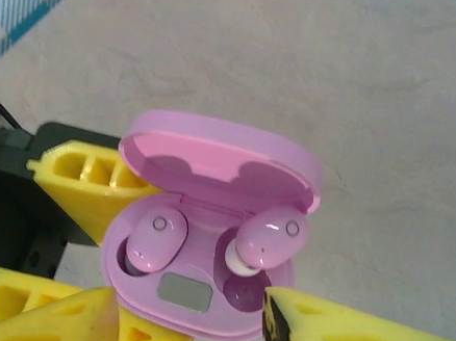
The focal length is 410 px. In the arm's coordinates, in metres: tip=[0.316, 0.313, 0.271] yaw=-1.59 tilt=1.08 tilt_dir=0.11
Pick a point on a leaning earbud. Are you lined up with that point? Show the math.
Leaning earbud: at (270, 238)
Where the gripper would land, going straight down: (211, 330)
Gap right in the picture: about 0.020 m
Gap up in the picture: about 0.020 m
Picture right, in the arm's axes = (cos(yaw), sin(yaw)) = (cos(-1.59), sin(-1.59)) = (-0.019, -1.000)
Picture up, in the arm's axes = (-sin(yaw), cos(yaw)) = (1.000, -0.019)
Move = gap right * picture right + gap up * picture up = 0.020 * (-0.019, -1.000) + 0.020 * (1.000, -0.019) = (0.020, -0.020) m
Target = tip + move = (0.316, 0.313) + (0.020, -0.020) = (0.336, 0.293) m
Length of the move = sqrt(0.020^2 + (-0.020)^2) = 0.028 m
Lined up (within 0.02 m)? 0.028 >= 0.02, so no
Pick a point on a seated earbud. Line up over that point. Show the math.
Seated earbud: at (157, 238)
Where the gripper would land, going straight down: (211, 330)
Gap right in the picture: about -0.012 m
Gap up in the picture: about 0.024 m
Picture right, in the arm's axes = (cos(yaw), sin(yaw)) = (cos(-1.59), sin(-1.59)) = (-0.019, -1.000)
Picture up, in the arm's axes = (-sin(yaw), cos(yaw)) = (1.000, -0.019)
Move = gap right * picture right + gap up * picture up = -0.012 * (-0.019, -1.000) + 0.024 * (1.000, -0.019) = (0.024, 0.012) m
Target = tip + move = (0.316, 0.313) + (0.024, 0.012) = (0.340, 0.325) m
Length of the move = sqrt(0.024^2 + 0.012^2) = 0.027 m
Lined up to begin with (within 0.02 m)? 0.027 >= 0.02, so no
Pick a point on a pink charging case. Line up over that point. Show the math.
Pink charging case: at (214, 168)
Where the gripper would land, going straight down: (211, 330)
Gap right in the picture: about 0.006 m
Gap up in the picture: about 0.044 m
Picture right, in the arm's axes = (cos(yaw), sin(yaw)) = (cos(-1.59), sin(-1.59)) = (-0.019, -1.000)
Picture up, in the arm's axes = (-sin(yaw), cos(yaw)) = (1.000, -0.019)
Move = gap right * picture right + gap up * picture up = 0.006 * (-0.019, -1.000) + 0.044 * (1.000, -0.019) = (0.044, -0.007) m
Target = tip + move = (0.316, 0.313) + (0.044, -0.007) = (0.360, 0.306) m
Length of the move = sqrt(0.044^2 + (-0.007)^2) = 0.045 m
Lined up to begin with (within 0.02 m)? 0.045 >= 0.02, so no
